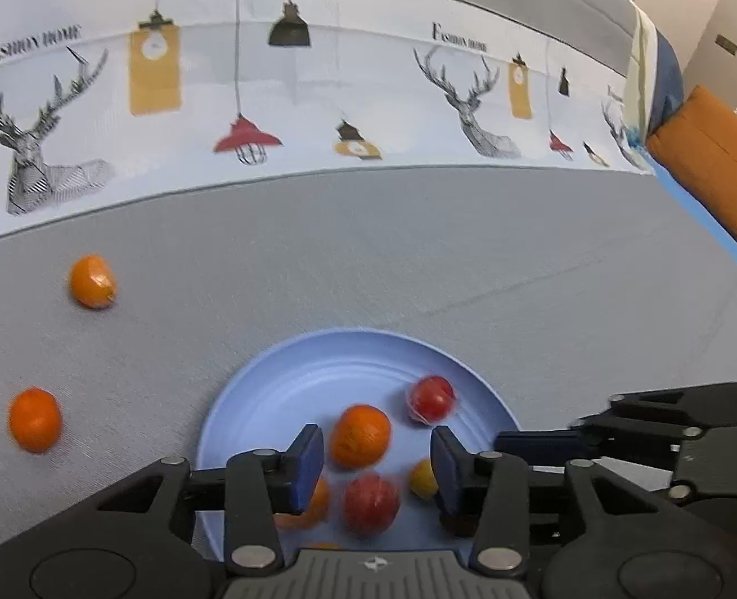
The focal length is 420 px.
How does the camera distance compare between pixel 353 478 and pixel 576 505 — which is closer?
pixel 576 505

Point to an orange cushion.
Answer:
(724, 165)

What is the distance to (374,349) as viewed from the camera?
0.907ft

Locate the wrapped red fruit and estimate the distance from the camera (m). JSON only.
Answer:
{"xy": [372, 506], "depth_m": 0.194}

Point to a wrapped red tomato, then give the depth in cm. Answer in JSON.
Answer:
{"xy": [432, 399], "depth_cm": 25.3}

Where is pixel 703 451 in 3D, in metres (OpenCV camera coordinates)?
(0.128, 0.055, 0.114)

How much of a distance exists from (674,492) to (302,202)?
1.239 ft

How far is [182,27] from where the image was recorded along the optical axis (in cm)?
37.4

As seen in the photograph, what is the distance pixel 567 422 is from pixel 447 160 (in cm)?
39.0

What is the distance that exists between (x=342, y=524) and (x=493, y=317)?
0.223 metres

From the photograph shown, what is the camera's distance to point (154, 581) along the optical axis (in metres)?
0.047

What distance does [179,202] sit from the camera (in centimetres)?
35.9

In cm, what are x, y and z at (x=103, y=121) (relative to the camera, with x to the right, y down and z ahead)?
(-28.5, -19.8, 35.8)

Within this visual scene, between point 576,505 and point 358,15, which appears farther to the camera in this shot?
point 358,15

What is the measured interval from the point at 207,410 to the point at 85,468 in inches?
3.40

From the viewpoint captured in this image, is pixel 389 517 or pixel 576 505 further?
pixel 389 517

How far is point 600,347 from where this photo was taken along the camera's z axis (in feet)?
1.209

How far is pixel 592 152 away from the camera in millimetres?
812

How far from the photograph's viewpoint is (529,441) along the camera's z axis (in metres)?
0.186

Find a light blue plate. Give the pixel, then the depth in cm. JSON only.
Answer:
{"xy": [302, 385], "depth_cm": 25.5}

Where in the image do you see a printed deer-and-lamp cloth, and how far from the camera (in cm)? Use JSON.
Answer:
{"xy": [257, 86], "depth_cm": 44.4}

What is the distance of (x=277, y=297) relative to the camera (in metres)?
0.312
